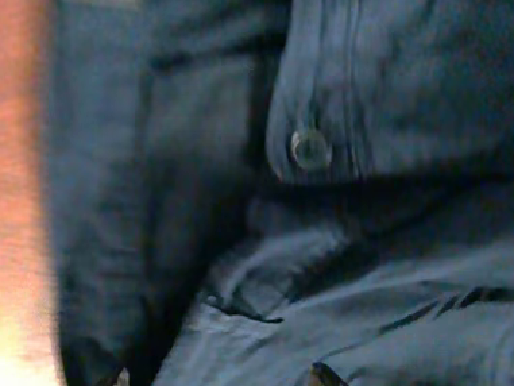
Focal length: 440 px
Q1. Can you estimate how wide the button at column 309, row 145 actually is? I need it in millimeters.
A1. 19 millimeters.

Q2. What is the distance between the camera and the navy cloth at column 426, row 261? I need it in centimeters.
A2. 21.1 centimeters.

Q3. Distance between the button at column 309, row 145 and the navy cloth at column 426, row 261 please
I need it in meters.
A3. 0.081 meters.

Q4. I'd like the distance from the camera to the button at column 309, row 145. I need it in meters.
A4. 0.201 meters.

